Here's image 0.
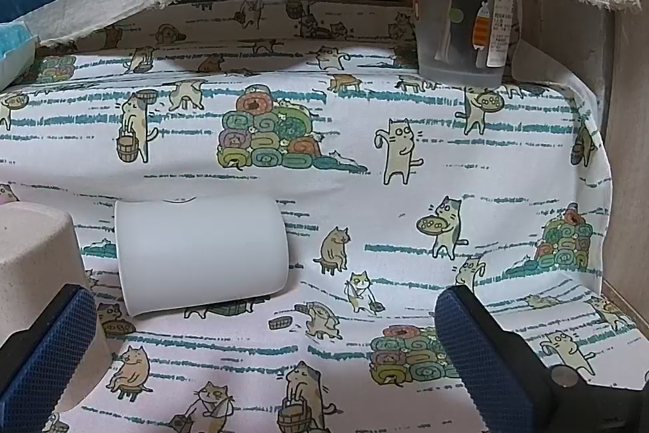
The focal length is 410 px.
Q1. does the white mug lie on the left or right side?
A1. left

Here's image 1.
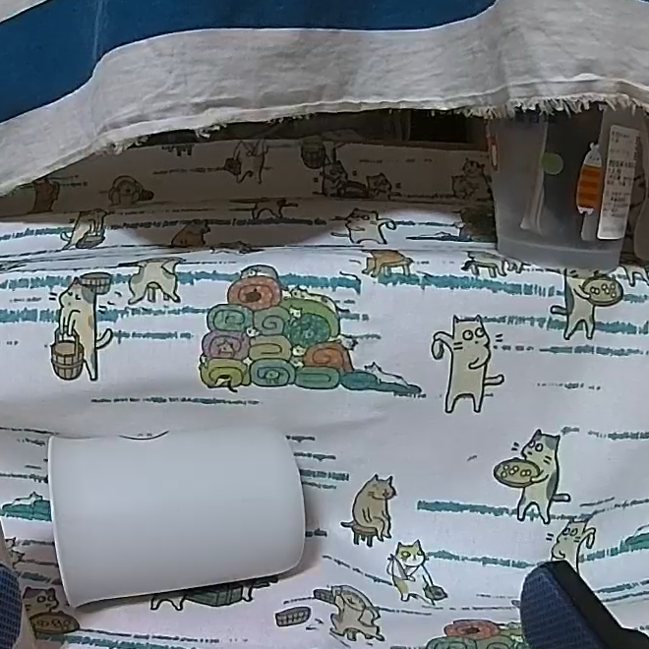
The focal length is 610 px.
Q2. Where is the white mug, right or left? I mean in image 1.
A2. left

